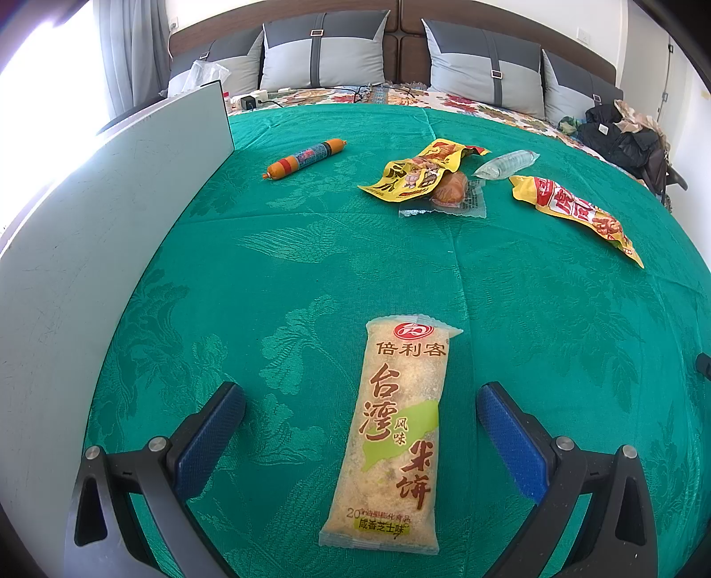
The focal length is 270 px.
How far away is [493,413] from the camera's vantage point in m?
0.091

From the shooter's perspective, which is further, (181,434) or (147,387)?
(147,387)

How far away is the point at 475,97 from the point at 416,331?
119.7cm

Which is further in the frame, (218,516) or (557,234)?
(557,234)

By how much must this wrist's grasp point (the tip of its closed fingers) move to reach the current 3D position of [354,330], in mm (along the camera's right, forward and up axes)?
(-2, 1, 23)

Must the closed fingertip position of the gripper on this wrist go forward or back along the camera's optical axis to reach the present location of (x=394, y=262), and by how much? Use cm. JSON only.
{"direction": "forward", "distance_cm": 2.7}

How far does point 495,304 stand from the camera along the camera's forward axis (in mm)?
139

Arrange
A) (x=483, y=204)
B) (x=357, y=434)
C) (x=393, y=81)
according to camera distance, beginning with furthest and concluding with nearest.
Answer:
(x=393, y=81), (x=483, y=204), (x=357, y=434)

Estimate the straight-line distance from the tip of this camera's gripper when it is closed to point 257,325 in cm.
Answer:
5.7

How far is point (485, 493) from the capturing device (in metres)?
0.084

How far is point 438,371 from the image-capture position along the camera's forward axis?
3.95 inches

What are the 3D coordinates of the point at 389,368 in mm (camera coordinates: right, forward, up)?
(12, 102, -24)

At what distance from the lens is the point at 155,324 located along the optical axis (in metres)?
0.132

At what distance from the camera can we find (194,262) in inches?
6.35

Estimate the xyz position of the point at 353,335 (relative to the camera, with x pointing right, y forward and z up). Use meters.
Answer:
(-0.002, 0.129, -0.014)

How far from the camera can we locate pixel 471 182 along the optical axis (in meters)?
0.206

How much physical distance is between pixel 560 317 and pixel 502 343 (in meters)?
0.051

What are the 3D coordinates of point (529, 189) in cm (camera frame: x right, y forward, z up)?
(15.1, 19.4, 10.4)

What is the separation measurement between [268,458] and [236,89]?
1346 mm

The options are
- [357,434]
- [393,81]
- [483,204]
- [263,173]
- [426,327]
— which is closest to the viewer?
[357,434]

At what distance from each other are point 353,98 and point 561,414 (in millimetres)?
926

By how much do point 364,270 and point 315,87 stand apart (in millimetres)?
1144

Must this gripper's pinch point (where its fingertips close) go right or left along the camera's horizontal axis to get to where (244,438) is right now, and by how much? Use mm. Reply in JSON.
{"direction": "left", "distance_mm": 48}

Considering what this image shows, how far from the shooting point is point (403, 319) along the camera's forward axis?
12.4 cm

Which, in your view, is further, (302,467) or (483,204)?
(483,204)

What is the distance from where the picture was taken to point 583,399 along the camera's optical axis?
0.103 meters

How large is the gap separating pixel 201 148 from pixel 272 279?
0.620 feet
